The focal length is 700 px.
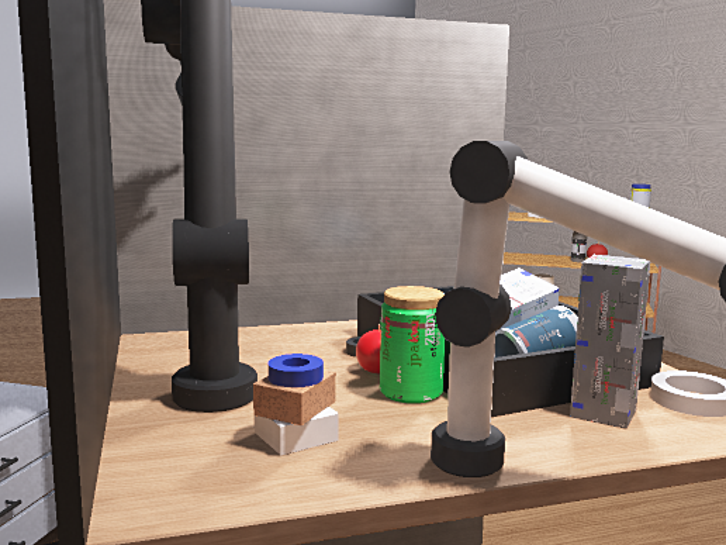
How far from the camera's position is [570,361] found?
930mm

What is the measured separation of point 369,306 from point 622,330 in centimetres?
45.9

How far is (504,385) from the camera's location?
89.1 centimetres

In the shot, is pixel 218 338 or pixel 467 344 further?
pixel 218 338

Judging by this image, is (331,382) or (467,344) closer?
(467,344)

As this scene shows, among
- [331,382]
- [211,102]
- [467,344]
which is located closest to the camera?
[467,344]

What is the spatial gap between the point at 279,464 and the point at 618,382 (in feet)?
1.382

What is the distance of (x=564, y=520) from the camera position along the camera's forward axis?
2.272m

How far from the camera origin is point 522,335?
951mm

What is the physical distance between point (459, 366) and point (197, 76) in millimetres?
490

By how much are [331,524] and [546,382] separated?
38.1 cm

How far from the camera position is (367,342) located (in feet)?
3.367

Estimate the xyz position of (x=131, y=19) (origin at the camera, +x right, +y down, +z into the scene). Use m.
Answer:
(-0.447, -0.489, 1.361)

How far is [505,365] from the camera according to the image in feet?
2.906

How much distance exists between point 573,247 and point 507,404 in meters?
2.087

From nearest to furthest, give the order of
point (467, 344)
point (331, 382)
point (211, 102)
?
point (467, 344), point (331, 382), point (211, 102)

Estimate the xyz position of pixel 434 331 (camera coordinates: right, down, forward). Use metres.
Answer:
(0.093, 0.077, 0.918)

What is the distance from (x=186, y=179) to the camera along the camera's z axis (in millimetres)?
894

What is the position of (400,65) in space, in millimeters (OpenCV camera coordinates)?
(81, -450, 1525)

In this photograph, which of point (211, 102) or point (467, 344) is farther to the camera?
point (211, 102)

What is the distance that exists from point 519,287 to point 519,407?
0.810 ft

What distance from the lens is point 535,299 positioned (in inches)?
41.95

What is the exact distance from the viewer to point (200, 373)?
0.910m
